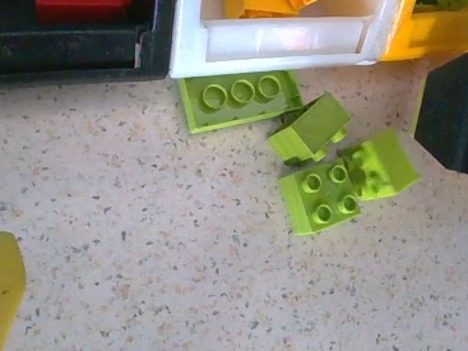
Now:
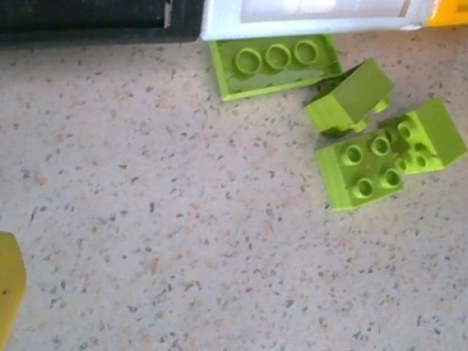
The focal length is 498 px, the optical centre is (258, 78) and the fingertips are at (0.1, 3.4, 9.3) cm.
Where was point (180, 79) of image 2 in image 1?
[150, 114]
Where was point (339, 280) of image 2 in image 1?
[302, 301]
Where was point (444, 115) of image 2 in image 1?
[396, 143]
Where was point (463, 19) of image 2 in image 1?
[415, 54]
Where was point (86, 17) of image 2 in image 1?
[61, 59]
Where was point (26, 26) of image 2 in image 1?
[4, 68]
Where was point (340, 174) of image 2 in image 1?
[301, 201]
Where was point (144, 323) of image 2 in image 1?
[116, 347]
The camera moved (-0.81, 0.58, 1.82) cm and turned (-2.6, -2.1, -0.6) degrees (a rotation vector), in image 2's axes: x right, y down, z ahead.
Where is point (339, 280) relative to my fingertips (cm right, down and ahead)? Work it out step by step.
In image 1: (302, 301)
Lens distortion: small
Corrected for the turn = (302, 301) rotated by (2.6, 2.1, 0.6) degrees = (317, 276)
Shift in x = 317 - 339 = -22 px
Pixels from centre = 317 - 258 = 59 px
Depth = (focal length * move right - pixels from centre * move ahead) / shift = (498 * (-0.81) - 59 * 1.82) / (-22) = (-403.38 - 107.38) / (-22) = -510.76 / (-22) = 23.2 cm
Right of the camera = (x - centre x) * depth / focal length = (339 - 258) * 23.2 / 498 = 3.8 cm
Down from the camera = (y - centre y) * depth / focal length = (280 - 78) * 23.2 / 498 = 9.4 cm
From the fingertips = (right, down, depth) - fingertips = (3.8, 9.4, 23.2) - (0.1, 3.4, 9.3) = (3.7, 6.0, 13.9) cm
Would the fingertips close on that exact spot? no
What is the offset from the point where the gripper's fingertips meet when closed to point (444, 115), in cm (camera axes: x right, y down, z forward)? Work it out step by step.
In image 1: (396, 143)
Lens distortion: small
Corrected for the turn = (396, 143) rotated by (2.6, 2.1, 0.6) degrees = (415, 122)
Shift in x = 415 - 444 = -29 px
Pixels from centre = 415 - 258 = 157 px
Depth = (focal length * move right - pixels from centre * move ahead) / shift = (498 * (-0.81) - 157 * 1.82) / (-29) = (-403.38 - 285.74) / (-29) = -689.12 / (-29) = 23.8 cm
Right of the camera = (x - centre x) * depth / focal length = (444 - 258) * 23.8 / 498 = 8.9 cm
Down from the camera = (y - centre y) * depth / focal length = (115 - 78) * 23.8 / 498 = 1.8 cm
From the fingertips = (right, down, depth) - fingertips = (8.9, 1.8, 23.8) - (0.1, 3.4, 9.3) = (8.8, -1.6, 14.5) cm
Would the fingertips close on that exact spot? no
